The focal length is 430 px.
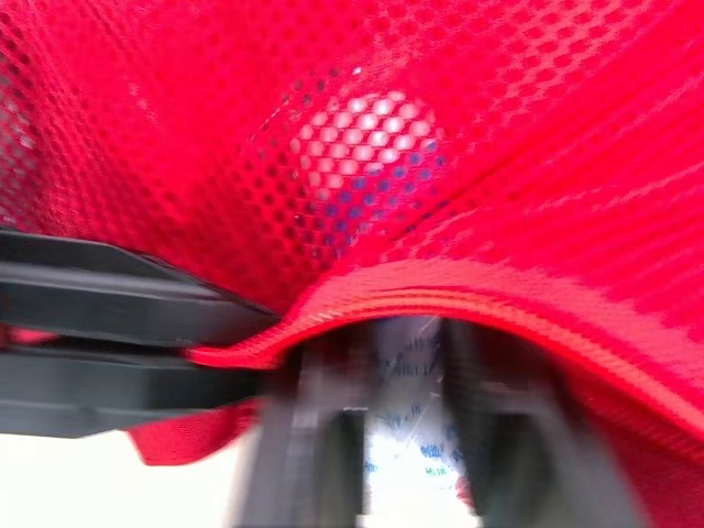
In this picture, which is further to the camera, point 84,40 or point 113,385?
point 84,40

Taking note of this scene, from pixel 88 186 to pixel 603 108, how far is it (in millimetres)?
124

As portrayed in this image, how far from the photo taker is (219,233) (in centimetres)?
10.7

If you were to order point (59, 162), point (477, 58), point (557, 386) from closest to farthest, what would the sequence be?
point (557, 386), point (477, 58), point (59, 162)

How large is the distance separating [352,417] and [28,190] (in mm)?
124

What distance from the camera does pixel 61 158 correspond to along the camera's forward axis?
0.12 m

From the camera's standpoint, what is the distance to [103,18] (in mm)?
107

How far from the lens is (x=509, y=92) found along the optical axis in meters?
0.08

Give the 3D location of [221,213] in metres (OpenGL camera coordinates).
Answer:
(-0.033, 0.012, -0.107)

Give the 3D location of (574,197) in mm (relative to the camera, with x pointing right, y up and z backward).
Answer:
(37, 11, -72)

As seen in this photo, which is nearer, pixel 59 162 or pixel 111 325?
pixel 111 325

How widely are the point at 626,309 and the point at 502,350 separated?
0.02 metres

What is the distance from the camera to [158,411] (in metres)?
0.07

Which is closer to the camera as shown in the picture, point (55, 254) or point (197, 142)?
point (55, 254)

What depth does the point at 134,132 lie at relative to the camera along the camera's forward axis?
0.11 m

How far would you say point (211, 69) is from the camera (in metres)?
0.10

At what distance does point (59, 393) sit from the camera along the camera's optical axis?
70 millimetres

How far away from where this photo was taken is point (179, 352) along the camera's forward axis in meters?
0.07

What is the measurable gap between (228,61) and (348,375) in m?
0.08

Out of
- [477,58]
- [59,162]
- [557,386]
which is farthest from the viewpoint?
[59,162]

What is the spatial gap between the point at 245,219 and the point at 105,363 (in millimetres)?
47

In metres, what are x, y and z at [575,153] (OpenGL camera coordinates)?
(0.038, 0.019, -0.073)

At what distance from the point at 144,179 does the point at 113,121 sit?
1.8 cm
